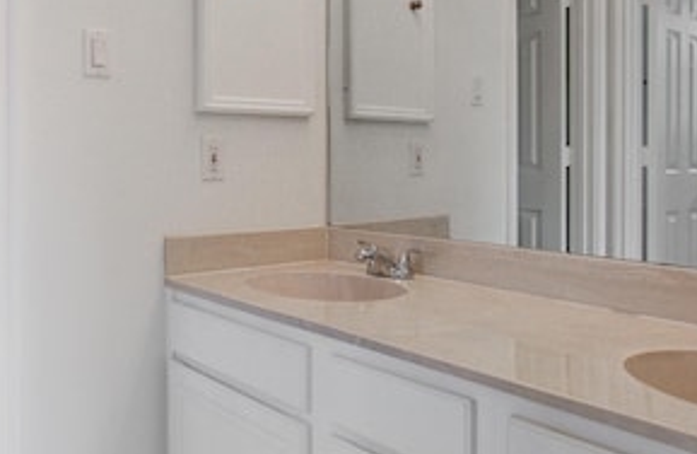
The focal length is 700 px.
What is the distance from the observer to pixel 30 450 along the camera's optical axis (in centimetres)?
166

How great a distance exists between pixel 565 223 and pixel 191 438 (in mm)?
1047

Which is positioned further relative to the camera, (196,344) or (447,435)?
(196,344)

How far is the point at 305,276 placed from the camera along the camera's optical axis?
6.45ft

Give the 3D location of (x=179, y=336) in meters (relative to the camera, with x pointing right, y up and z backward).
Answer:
(-0.44, -0.28, -1.81)

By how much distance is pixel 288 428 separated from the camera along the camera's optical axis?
4.87 feet

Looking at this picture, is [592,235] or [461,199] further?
[461,199]

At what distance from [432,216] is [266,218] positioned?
48 centimetres

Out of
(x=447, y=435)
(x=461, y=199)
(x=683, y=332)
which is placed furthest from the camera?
(x=461, y=199)

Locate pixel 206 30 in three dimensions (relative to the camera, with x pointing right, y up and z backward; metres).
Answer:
(-0.39, 0.53, -1.83)

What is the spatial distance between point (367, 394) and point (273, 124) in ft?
3.24

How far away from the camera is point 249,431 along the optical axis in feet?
5.18

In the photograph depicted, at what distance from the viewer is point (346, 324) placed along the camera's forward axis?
137cm

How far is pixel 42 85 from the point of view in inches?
62.5

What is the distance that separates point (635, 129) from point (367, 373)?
31.8 inches

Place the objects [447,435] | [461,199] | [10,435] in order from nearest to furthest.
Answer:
[447,435] < [10,435] < [461,199]

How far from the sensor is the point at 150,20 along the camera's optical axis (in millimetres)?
1759

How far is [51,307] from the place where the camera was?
1660mm

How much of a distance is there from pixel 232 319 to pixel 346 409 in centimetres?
40

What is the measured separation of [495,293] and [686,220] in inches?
17.8

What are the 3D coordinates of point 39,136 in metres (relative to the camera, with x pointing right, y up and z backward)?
(-0.73, 0.21, -1.59)

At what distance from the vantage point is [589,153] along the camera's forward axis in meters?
1.69
